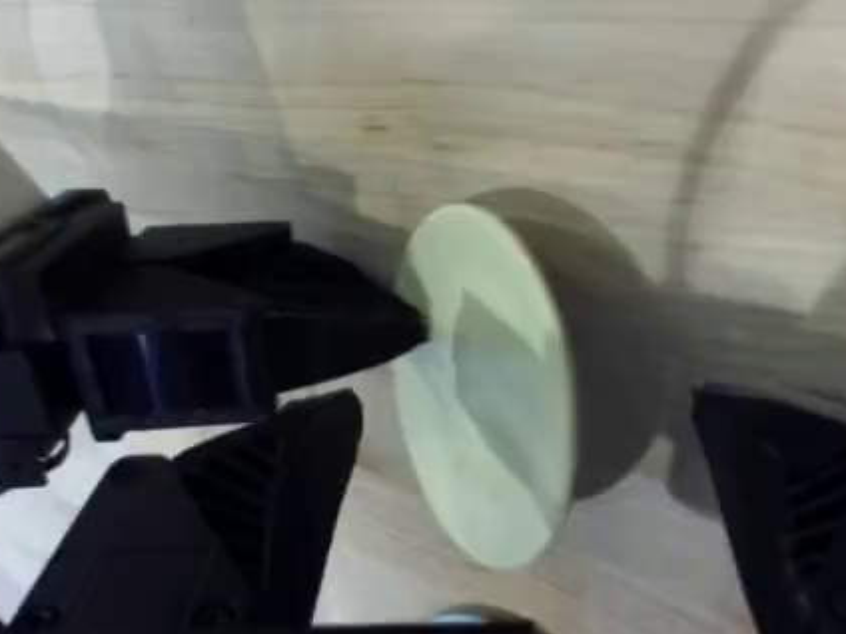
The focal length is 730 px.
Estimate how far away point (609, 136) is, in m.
0.209
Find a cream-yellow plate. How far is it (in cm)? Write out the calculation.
Pixel: (483, 381)
Opposite edges: (472, 206), (496, 566)
Apparent size = √((496 − 472)² + (566 − 206)²) = 361 px
Real size ≈ 11.2 cm
Depth = focal length × real size ÷ apparent size = 730 × 11.2 ÷ 361 = 22.6 cm
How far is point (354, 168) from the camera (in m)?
0.267
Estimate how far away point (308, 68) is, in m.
0.265
